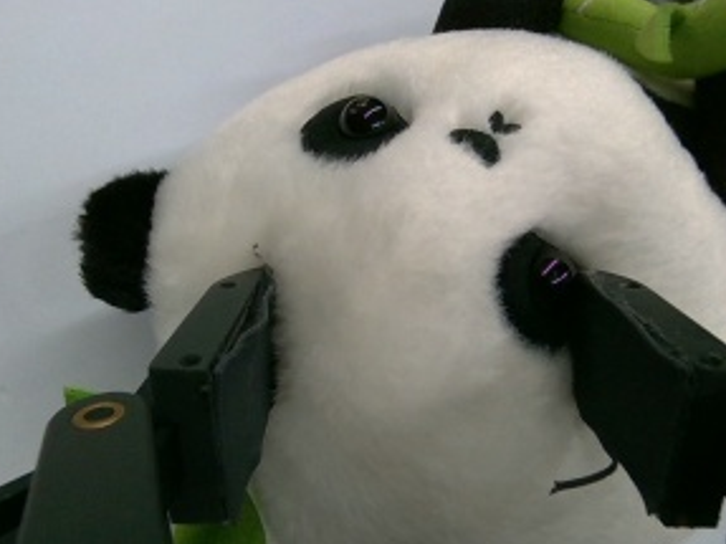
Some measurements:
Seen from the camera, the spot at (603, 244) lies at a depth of 3.6 inches.
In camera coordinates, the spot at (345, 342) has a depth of 3.6 inches.
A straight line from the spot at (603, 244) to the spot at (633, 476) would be 1.5 inches long.
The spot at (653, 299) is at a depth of 3.2 inches.
